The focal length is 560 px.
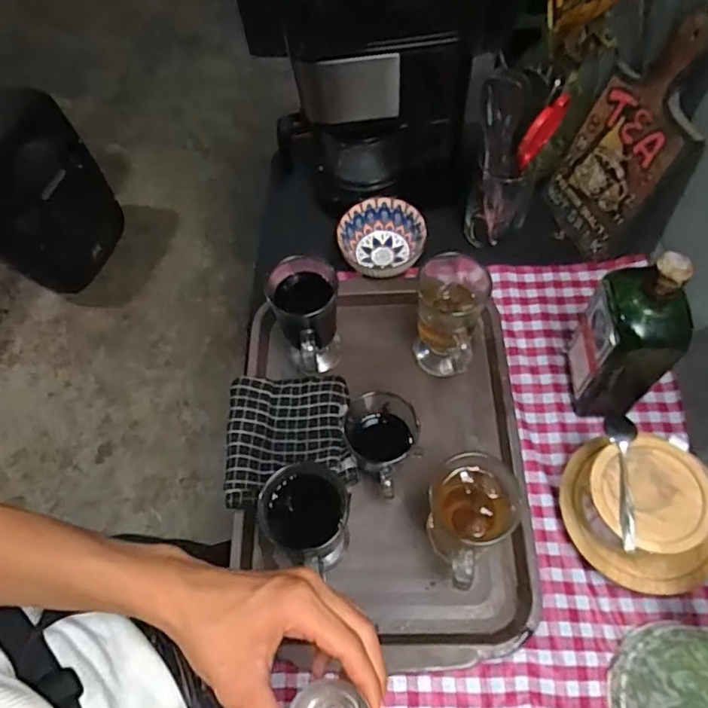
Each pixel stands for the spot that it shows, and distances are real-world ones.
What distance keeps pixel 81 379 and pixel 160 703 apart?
1.221 metres

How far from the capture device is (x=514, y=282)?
2.345 ft

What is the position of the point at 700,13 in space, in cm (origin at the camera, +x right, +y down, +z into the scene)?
(32.5, -31.9, 52.9)

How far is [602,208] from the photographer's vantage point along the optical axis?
0.677m

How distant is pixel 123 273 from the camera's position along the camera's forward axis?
1.532 m

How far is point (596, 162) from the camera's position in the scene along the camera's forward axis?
2.204 ft

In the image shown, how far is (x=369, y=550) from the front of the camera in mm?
576

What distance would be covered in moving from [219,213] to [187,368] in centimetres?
46.1

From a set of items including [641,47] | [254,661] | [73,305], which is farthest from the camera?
[73,305]

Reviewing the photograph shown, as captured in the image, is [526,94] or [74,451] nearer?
[526,94]

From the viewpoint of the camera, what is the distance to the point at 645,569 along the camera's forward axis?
1.717ft

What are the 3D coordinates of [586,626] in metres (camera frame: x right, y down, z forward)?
(0.218, 0.256, 0.530)

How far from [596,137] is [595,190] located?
0.060m

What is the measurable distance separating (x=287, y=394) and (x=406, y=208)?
0.940 feet

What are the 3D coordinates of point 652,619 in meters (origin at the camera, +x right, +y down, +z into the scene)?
(0.279, 0.248, 0.527)

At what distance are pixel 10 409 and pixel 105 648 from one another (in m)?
1.234

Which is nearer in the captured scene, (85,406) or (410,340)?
(410,340)

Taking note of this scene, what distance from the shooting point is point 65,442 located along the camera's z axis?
54.00 inches

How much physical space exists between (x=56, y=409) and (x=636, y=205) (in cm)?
133.5

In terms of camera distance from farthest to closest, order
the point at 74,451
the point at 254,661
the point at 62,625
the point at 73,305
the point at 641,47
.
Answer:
the point at 73,305 > the point at 74,451 > the point at 641,47 > the point at 62,625 > the point at 254,661

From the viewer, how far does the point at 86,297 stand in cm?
153.0

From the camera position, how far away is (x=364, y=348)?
699 millimetres

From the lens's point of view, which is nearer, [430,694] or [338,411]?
[430,694]
